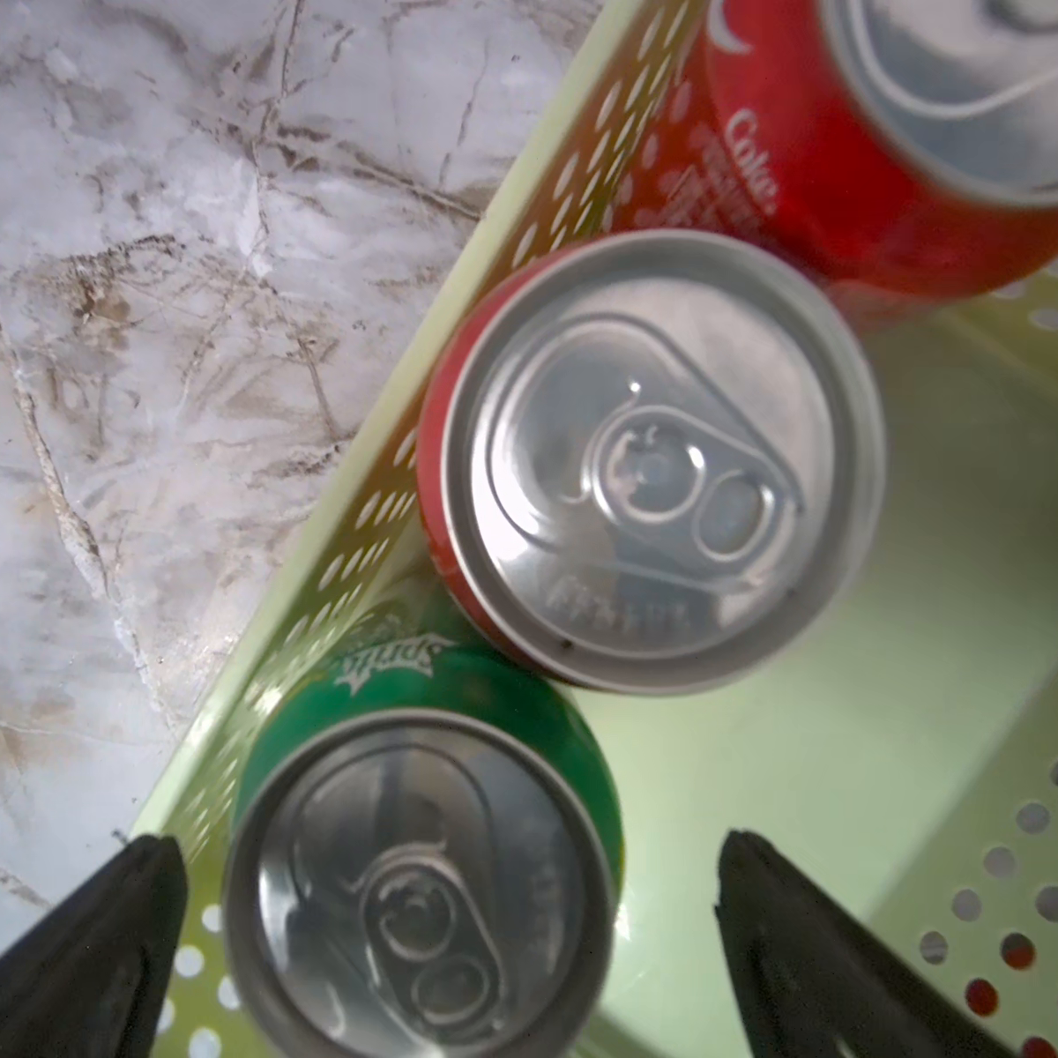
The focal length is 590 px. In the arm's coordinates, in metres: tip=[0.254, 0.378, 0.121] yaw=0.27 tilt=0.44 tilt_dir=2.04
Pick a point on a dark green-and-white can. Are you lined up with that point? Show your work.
Dark green-and-white can: at (424, 861)
Where the gripper would land: (454, 865)
Gap right in the picture: about -0.003 m
Gap up in the picture: about 0.008 m
Picture right, in the arm's axes = (cos(yaw), sin(yaw)) = (cos(0.27), sin(0.27)) = (0.964, 0.267)
Picture up, in the arm's axes = (-sin(yaw), cos(yaw)) = (-0.267, 0.964)
Move = gap right * picture right + gap up * picture up = -0.003 * (0.964, 0.267) + 0.008 * (-0.267, 0.964) = (-0.005, 0.007) m
New position = tip + move = (0.254, 0.378) + (-0.005, 0.007) = (0.249, 0.385) m
Distance to move = sqrt((-0.005)^2 + 0.007^2) = 0.009 m
Lined up (within 0.02 m)? 0.009 < 0.02, so yes
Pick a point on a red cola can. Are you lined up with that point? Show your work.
Red cola can: at (653, 431)
Where the gripper would land: (454, 865)
Gap right in the picture: about 0.026 m
Gap up in the picture: about 0.063 m
Picture right, in the arm's axes = (cos(yaw), sin(yaw)) = (cos(0.27), sin(0.27)) = (0.964, 0.267)
Picture up, in the arm's axes = (-sin(yaw), cos(yaw)) = (-0.267, 0.964)
Move = gap right * picture right + gap up * picture up = 0.026 * (0.964, 0.267) + 0.063 * (-0.267, 0.964) = (0.008, 0.068) m
New position = tip + move = (0.254, 0.378) + (0.008, 0.068) = (0.262, 0.446) m
Distance to move = sqrt(0.008^2 + 0.068^2) = 0.068 m
Lined up (within 0.02 m)? 0.068 >= 0.02, so no
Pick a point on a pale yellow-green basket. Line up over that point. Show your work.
Pale yellow-green basket: at (1018, 755)
Where the gripper would land: (454, 865)
Gap right in the picture: about 0.162 m
Gap up in the picture: about -0.016 m (measured parallel to the ground, though from here the point appears above the landing spot)
Picture right, in the arm's axes = (cos(yaw), sin(yaw)) = (cos(0.27), sin(0.27)) = (0.964, 0.267)
Picture up, in the arm's axes = (-sin(yaw), cos(yaw)) = (-0.267, 0.964)
Move = gap right * picture right + gap up * picture up = 0.162 * (0.964, 0.267) + (-0.016) * (-0.267, 0.964) = (0.160, 0.028) m
New position = tip + move = (0.254, 0.378) + (0.160, 0.028) = (0.414, 0.406) m
Distance to move = sqrt(0.160^2 + 0.028^2) = 0.162 m
Lined up before moving (within 0.02 m)? 0.162 >= 0.02, so no
